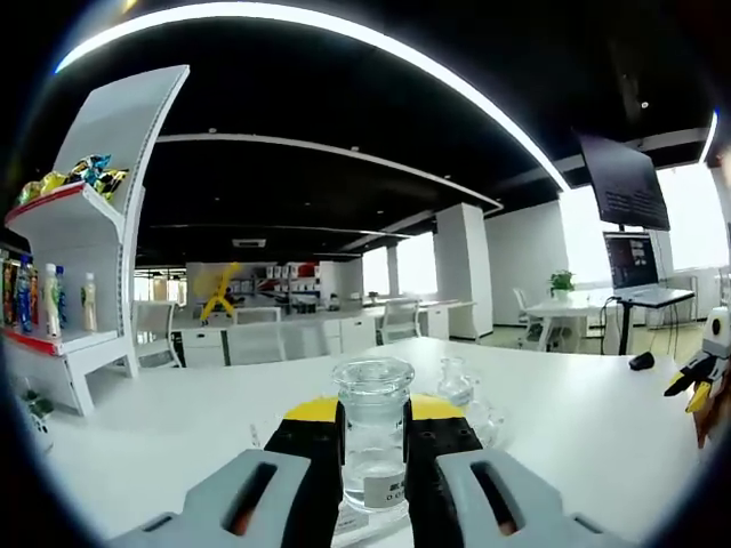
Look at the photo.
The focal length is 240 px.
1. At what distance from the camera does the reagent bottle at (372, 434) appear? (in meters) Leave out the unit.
0.09
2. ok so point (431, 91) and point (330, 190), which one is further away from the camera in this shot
point (330, 190)
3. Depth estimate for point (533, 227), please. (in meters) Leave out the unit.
4.17
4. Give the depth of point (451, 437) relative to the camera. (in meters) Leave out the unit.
0.06
